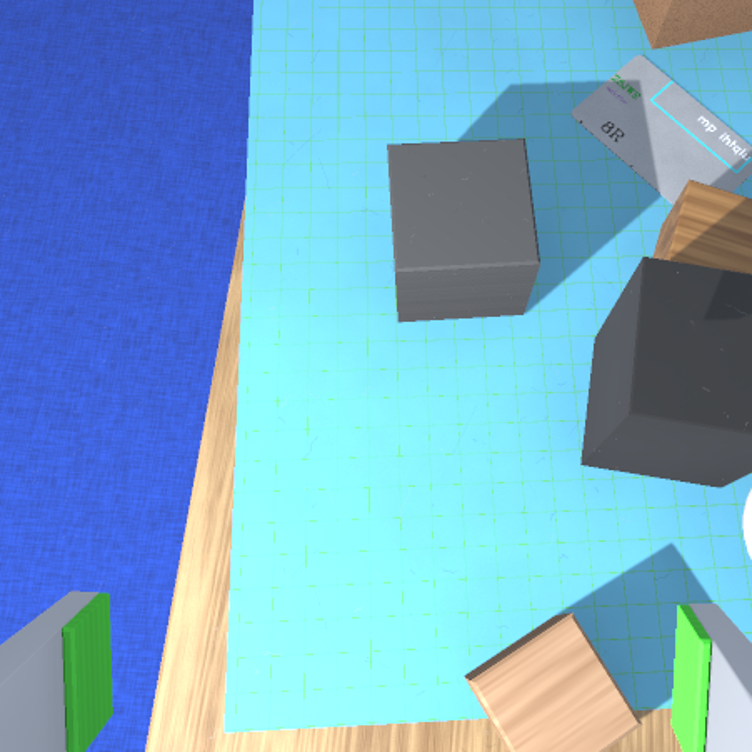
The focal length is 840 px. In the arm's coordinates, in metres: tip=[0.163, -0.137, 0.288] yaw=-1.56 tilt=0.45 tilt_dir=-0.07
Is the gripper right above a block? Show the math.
Block: pixel (552, 692)
Where the gripper would land: (406, 646)
Error right in the image ~ 0.053 m
Error up in the image ~ -0.015 m
Image right, in the arm's axes = (cos(yaw), sin(yaw)) = (cos(-1.56), sin(-1.56)) = (0.011, -1.000)
Image up, in the arm's axes = (-sin(yaw), cos(yaw)) = (1.000, 0.011)
Move = error right * image right + error up * image up = 0.053 * (0.011, -1.000) + (-0.015) * (1.000, 0.011) = (-0.014, -0.053) m
Target = tip + move = (0.163, -0.137) + (-0.014, -0.053) = (0.149, -0.190) m
Length of the move = sqrt((-0.014)**2 + (-0.053)**2) = 0.055 m
Lined up (within 0.02 m)? 0.055 >= 0.02, so no
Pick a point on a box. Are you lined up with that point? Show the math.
Box: pixel (701, 374)
Where the gripper would land: (406, 646)
Error right in the image ~ 0.098 m
Error up in the image ~ 0.090 m
Image right, in the arm's axes = (cos(yaw), sin(yaw)) = (cos(-1.56), sin(-1.56)) = (0.011, -1.000)
Image up, in the arm's axes = (-sin(yaw), cos(yaw)) = (1.000, 0.011)
Move = error right * image right + error up * image up = 0.098 * (0.011, -1.000) + 0.090 * (1.000, 0.011) = (0.091, -0.097) m
Target = tip + move = (0.163, -0.137) + (0.091, -0.097) = (0.254, -0.234) m
Length of the move = sqrt(0.091**2 + (-0.097)**2) = 0.133 m
Lined up (within 0.02 m)? 0.133 >= 0.02, so no
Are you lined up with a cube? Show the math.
Cube: pixel (722, 230)
Where the gripper would land: (406, 646)
Error right in the image ~ 0.127 m
Error up in the image ~ 0.169 m
Image right, in the arm's axes = (cos(yaw), sin(yaw)) = (cos(-1.56), sin(-1.56)) = (0.011, -1.000)
Image up, in the arm's axes = (-sin(yaw), cos(yaw)) = (1.000, 0.011)
Move = error right * image right + error up * image up = 0.127 * (0.011, -1.000) + 0.169 * (1.000, 0.011) = (0.170, -0.125) m
Target = tip + move = (0.163, -0.137) + (0.170, -0.125) = (0.333, -0.262) m
Length of the move = sqrt(0.170**2 + (-0.125)**2) = 0.211 m
Lined up (within 0.02 m)? 0.211 >= 0.02, so no
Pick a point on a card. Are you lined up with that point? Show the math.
Card: pixel (664, 132)
Where the gripper would land: (406, 646)
Error right in the image ~ 0.120 m
Error up in the image ~ 0.246 m
Image right, in the arm's axes = (cos(yaw), sin(yaw)) = (cos(-1.56), sin(-1.56)) = (0.011, -1.000)
Image up, in the arm's axes = (-sin(yaw), cos(yaw)) = (1.000, 0.011)
Move = error right * image right + error up * image up = 0.120 * (0.011, -1.000) + 0.246 * (1.000, 0.011) = (0.247, -0.117) m
Target = tip + move = (0.163, -0.137) + (0.247, -0.117) = (0.410, -0.254) m
Length of the move = sqrt(0.247**2 + (-0.117)**2) = 0.273 m
Lined up (within 0.02 m)? 0.273 >= 0.02, so no
